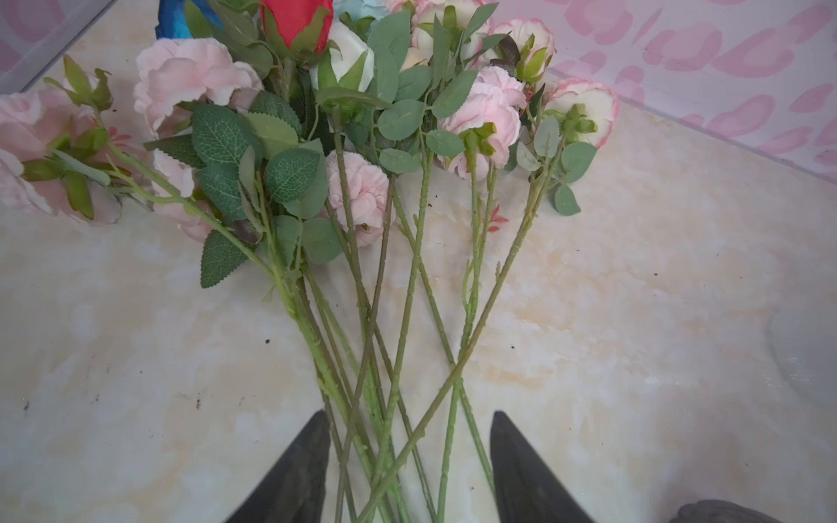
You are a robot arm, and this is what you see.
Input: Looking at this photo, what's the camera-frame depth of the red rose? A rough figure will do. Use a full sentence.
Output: In camera coordinates, the red rose has a depth of 7in.
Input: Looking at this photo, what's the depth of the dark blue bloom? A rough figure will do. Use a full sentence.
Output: In camera coordinates, the dark blue bloom has a depth of 9in.
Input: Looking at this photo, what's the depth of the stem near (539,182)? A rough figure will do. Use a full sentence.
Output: In camera coordinates, the stem near (539,182) has a depth of 10in.
